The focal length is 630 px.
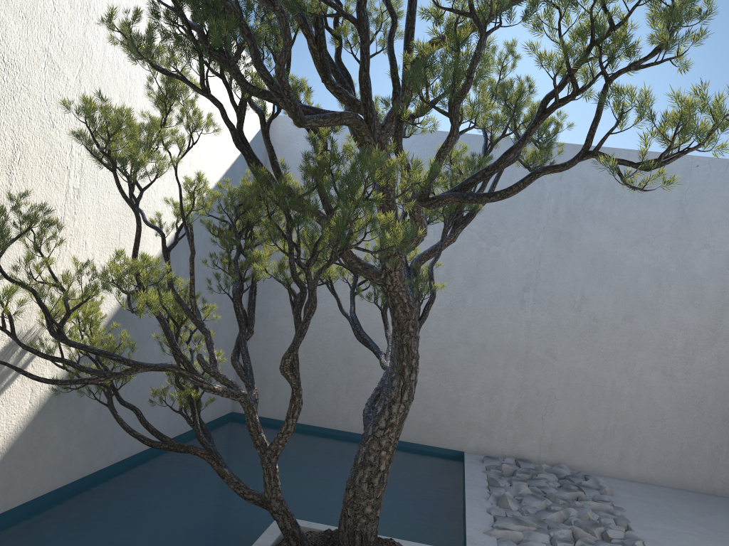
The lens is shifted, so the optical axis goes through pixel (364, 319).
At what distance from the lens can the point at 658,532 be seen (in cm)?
397

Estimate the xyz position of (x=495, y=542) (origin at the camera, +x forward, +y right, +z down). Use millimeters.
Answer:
(3414, 712, 1213)

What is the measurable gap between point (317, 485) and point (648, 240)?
3.40 m

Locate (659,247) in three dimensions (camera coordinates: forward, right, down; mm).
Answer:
(5246, 2458, -597)

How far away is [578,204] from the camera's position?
210 inches

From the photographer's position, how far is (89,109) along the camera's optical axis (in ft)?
6.52

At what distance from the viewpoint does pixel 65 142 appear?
297 cm

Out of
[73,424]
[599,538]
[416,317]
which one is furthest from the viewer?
[599,538]

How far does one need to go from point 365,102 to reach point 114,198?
189cm

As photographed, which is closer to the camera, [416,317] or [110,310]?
[416,317]

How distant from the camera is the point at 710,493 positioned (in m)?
5.21

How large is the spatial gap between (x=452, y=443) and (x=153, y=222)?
11.5 feet

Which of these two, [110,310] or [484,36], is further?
[110,310]

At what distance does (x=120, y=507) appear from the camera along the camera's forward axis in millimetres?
3290

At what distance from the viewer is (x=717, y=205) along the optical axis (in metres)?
5.17

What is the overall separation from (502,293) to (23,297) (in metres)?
3.78

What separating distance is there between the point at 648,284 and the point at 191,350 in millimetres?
3842

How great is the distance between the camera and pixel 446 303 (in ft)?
18.1

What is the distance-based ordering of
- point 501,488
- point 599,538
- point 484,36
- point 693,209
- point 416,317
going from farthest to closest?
point 693,209 → point 501,488 → point 599,538 → point 416,317 → point 484,36

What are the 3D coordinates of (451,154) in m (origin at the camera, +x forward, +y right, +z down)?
(3.03, 0.42, -0.79)

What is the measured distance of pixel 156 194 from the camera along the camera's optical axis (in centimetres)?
389

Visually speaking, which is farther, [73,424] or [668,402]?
[668,402]

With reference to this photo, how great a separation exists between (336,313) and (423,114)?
3773 mm
